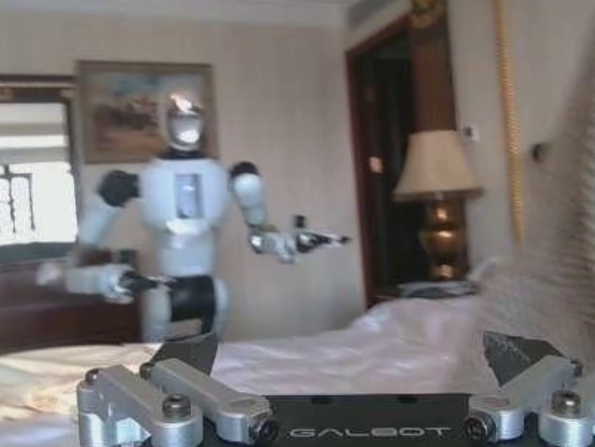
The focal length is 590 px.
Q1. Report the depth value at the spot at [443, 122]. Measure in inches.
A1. 122.5in

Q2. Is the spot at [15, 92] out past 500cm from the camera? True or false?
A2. false

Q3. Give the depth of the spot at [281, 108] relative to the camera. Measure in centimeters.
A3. 395.8cm

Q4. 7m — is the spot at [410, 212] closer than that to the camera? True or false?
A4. true

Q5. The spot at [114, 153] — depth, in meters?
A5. 3.520m

